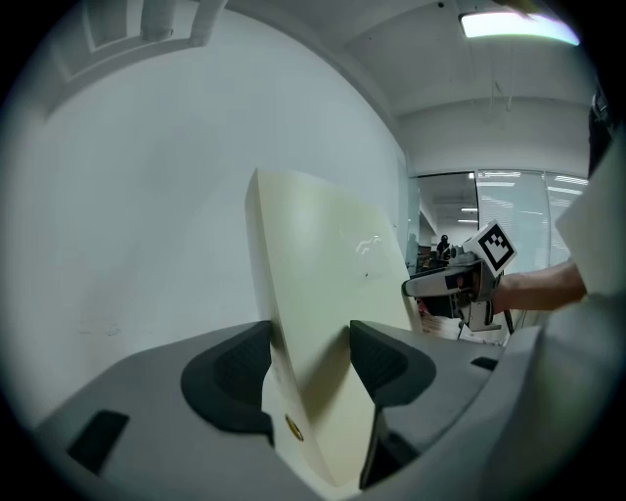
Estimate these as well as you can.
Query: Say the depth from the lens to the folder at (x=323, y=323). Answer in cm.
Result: Relative to the camera, the folder at (x=323, y=323) sits at a depth of 9.9 cm.
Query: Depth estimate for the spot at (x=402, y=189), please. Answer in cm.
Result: Seen from the camera, the spot at (x=402, y=189) lies at a depth of 160.9 cm.
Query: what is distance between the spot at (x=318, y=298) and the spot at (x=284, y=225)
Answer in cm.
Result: The Euclidean distance from the spot at (x=318, y=298) to the spot at (x=284, y=225) measures 5.9 cm.
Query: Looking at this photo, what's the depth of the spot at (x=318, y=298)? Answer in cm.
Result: Relative to the camera, the spot at (x=318, y=298) sits at a depth of 10.3 cm.
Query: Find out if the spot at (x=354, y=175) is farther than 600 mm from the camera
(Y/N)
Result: Y.
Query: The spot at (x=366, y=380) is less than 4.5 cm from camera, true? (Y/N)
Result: N.
